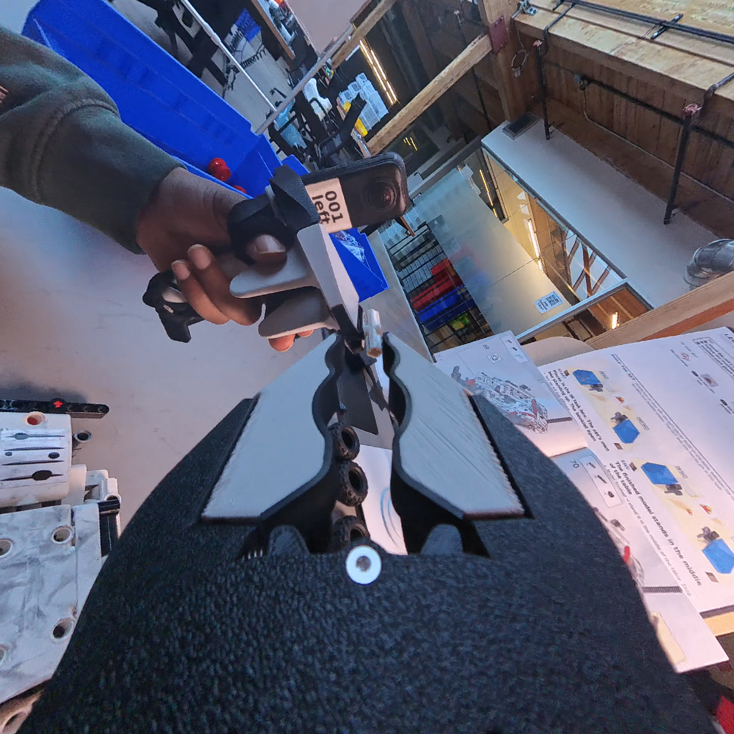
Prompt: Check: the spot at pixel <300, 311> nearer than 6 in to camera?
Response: No

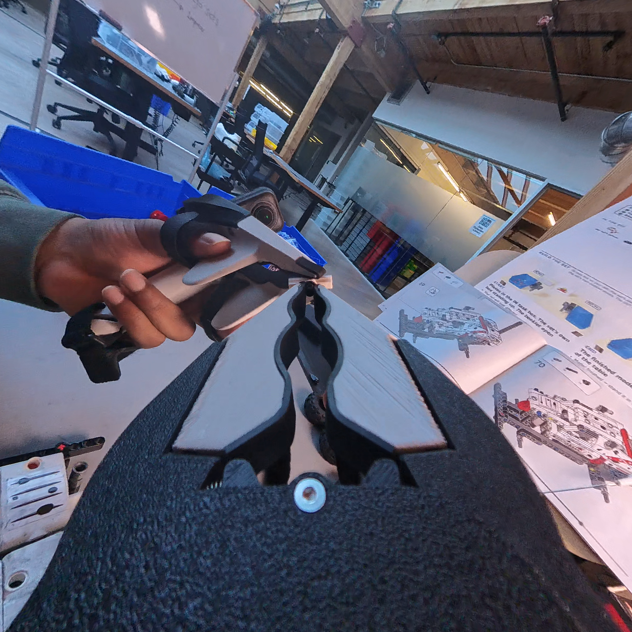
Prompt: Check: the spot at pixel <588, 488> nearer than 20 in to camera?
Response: Yes

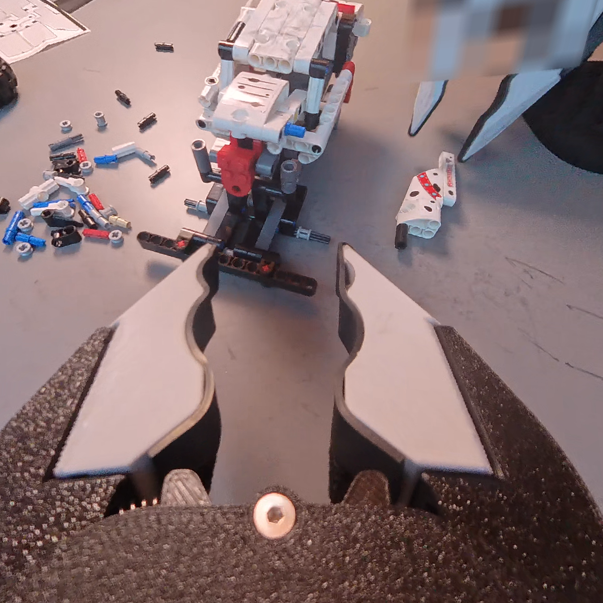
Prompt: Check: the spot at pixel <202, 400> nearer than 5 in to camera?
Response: Yes

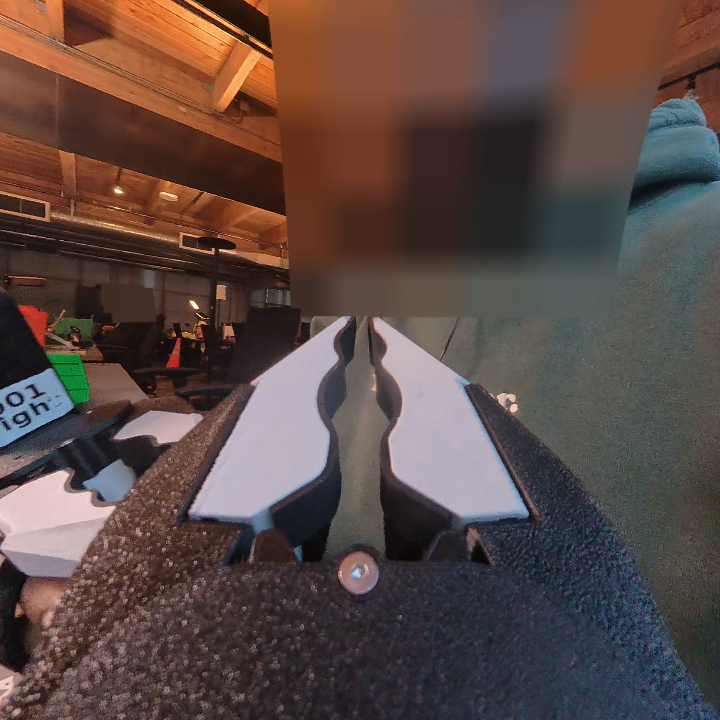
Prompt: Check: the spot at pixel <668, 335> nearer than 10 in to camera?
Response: Yes

